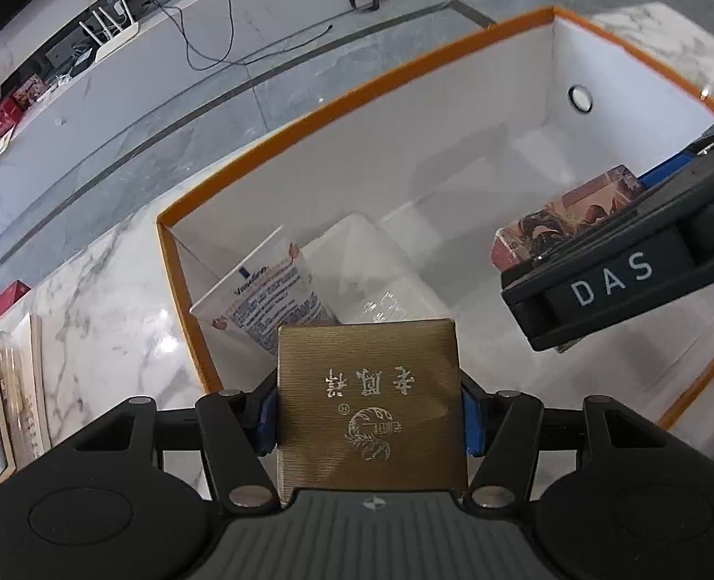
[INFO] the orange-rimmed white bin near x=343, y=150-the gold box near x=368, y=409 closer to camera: the gold box
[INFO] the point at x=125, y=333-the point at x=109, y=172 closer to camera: the point at x=125, y=333
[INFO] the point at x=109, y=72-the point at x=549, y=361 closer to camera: the point at x=549, y=361
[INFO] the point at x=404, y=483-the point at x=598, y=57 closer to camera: the point at x=404, y=483
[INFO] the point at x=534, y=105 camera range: 28 centimetres
